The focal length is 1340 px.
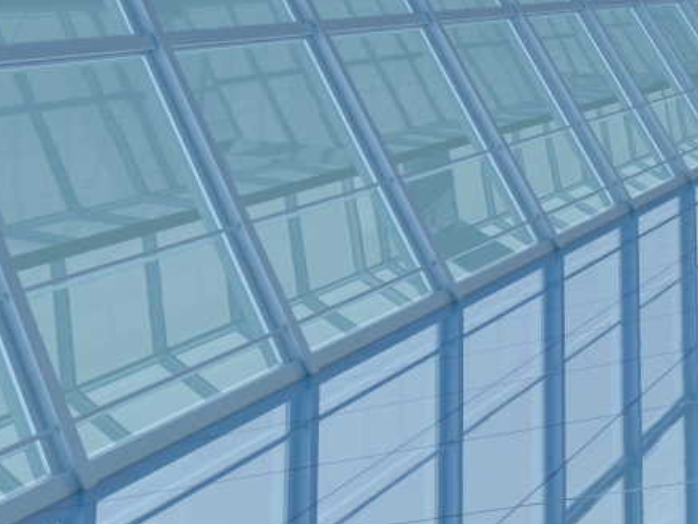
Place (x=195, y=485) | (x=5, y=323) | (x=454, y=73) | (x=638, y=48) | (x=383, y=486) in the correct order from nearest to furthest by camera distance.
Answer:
(x=383, y=486) → (x=195, y=485) → (x=5, y=323) → (x=454, y=73) → (x=638, y=48)

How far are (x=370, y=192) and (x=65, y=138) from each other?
14.5 meters

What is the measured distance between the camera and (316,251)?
41.6 metres

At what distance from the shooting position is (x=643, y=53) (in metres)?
33.4

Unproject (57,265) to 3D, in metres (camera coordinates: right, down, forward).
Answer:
(-9.88, -0.06, 50.00)

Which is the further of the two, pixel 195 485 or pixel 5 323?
pixel 5 323

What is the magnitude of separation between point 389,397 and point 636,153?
85.8 feet

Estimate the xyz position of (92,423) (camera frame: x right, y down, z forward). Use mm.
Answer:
(-8344, 4767, 50182)

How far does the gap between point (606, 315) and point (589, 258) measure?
3.07m

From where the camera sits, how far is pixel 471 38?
116ft

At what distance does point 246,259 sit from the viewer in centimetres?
917

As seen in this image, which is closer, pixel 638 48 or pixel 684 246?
pixel 684 246

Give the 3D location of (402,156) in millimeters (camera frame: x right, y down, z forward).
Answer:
(1401, -2676, 37880)

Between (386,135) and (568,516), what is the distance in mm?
34091

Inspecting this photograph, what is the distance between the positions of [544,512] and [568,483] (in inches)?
10.3

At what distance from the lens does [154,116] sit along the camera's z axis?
46207 millimetres

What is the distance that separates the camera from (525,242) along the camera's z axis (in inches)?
1383

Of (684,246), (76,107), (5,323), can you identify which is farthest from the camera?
(76,107)

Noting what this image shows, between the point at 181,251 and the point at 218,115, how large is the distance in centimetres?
461

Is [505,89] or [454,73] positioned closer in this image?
[454,73]

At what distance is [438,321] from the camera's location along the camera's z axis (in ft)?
32.1

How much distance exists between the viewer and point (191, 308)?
4638cm

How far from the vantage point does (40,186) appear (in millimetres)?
50077
